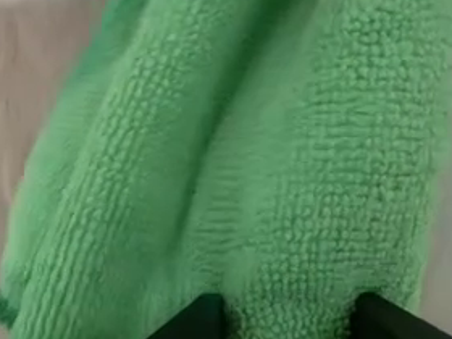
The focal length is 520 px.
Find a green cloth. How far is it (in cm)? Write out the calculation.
Pixel: (239, 154)
Endpoints: (28, 161), (424, 236)
Size in pixels = sqrt((424 - 28)^2 + (236 - 161)^2) = 403 px
Actual size: about 9.0 cm
Distance = focal length * actual size / size in pixels = 520 * 9.0 / 403 = 11.6 cm
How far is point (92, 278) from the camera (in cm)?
10.9
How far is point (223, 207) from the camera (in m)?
0.111
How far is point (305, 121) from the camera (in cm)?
10.4
